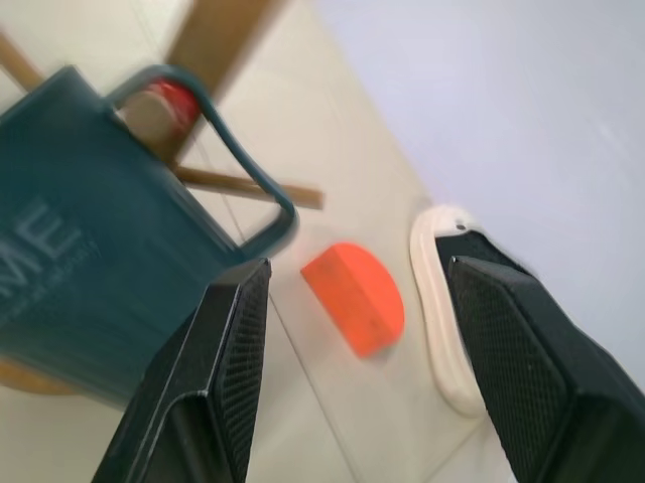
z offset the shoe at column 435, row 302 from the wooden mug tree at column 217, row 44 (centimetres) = 30.3
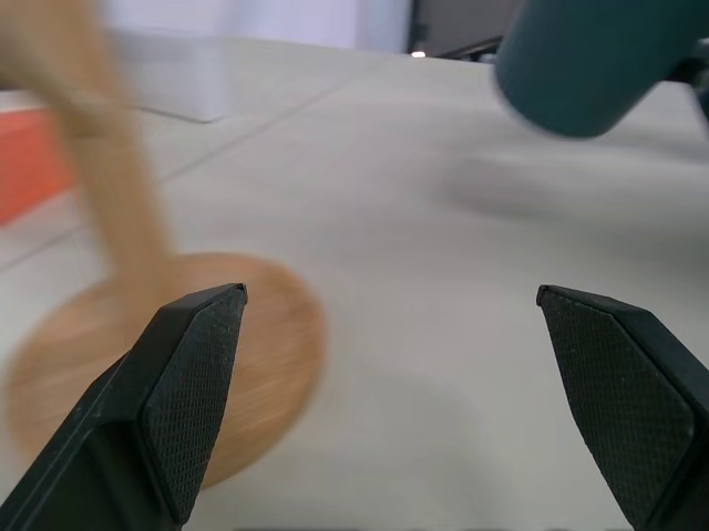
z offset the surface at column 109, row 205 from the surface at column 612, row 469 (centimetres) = 6.2
